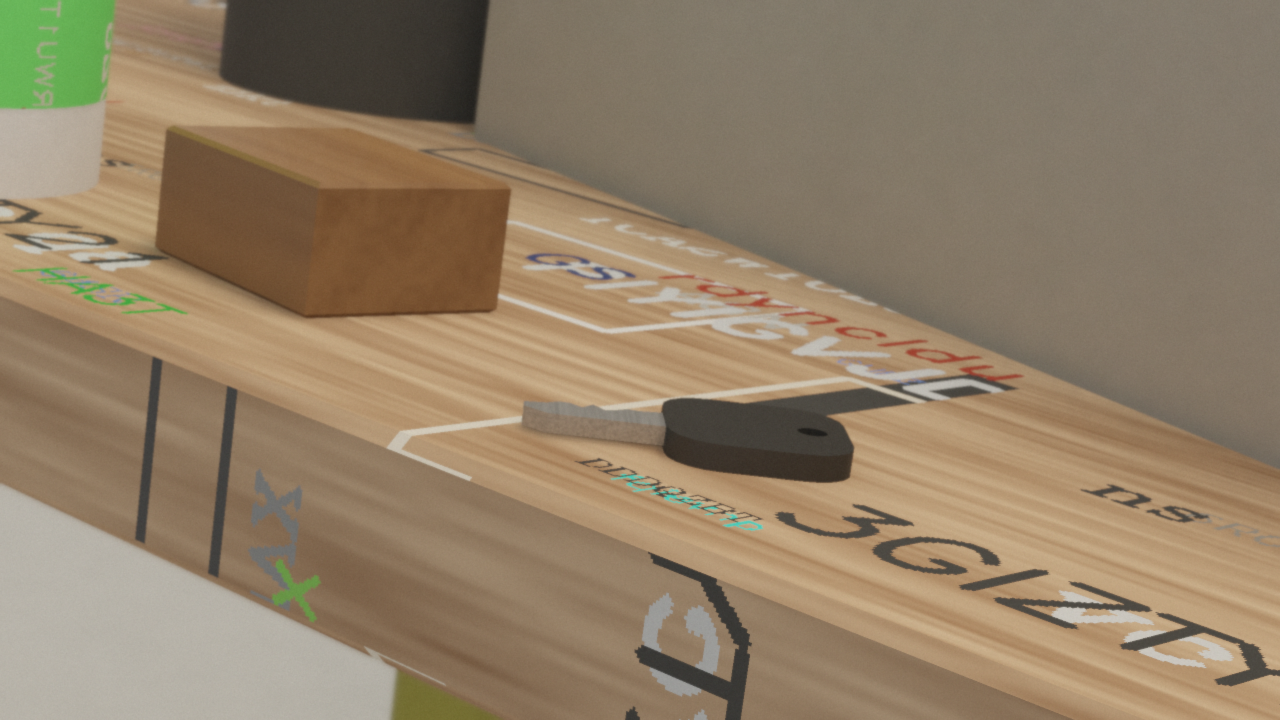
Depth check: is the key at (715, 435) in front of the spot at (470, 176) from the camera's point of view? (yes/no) Yes.
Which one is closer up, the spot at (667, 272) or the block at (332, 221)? block at (332, 221)
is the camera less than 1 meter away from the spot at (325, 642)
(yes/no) No.
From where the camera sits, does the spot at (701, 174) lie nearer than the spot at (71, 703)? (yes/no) Yes.
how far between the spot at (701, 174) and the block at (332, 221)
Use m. 0.129
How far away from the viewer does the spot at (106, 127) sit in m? 0.552
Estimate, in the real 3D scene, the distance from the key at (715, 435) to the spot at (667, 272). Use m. 0.124
